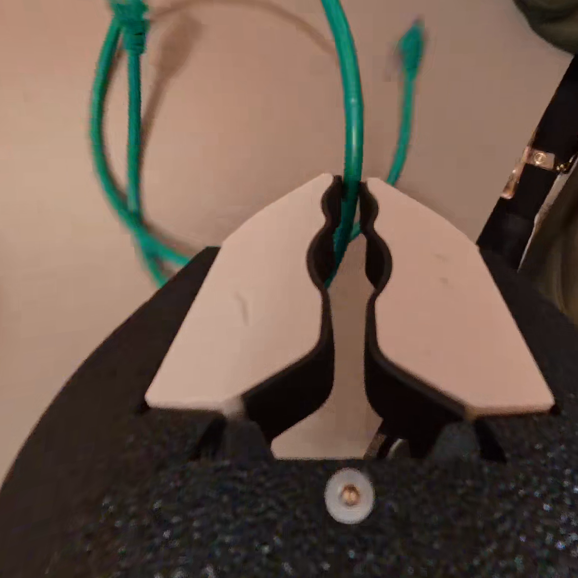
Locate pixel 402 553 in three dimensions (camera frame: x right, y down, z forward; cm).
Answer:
(1.3, 2.8, 4.9)

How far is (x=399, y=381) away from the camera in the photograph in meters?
0.07

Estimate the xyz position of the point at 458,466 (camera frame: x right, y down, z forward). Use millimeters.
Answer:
(22, 22, 54)

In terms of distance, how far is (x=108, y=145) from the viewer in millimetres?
231

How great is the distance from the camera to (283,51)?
0.23 metres

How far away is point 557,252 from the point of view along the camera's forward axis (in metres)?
0.25

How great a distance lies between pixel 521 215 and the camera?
284mm

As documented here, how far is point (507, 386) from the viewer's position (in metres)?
0.07

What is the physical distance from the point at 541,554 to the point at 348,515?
0.073 ft

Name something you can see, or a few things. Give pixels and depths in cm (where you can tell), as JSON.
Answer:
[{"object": "plug", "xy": [409, 50], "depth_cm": 22.7}, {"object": "green ethernet cord", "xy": [353, 128]}]

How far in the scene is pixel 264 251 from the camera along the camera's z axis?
95mm

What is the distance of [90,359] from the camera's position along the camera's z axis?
3.12 inches
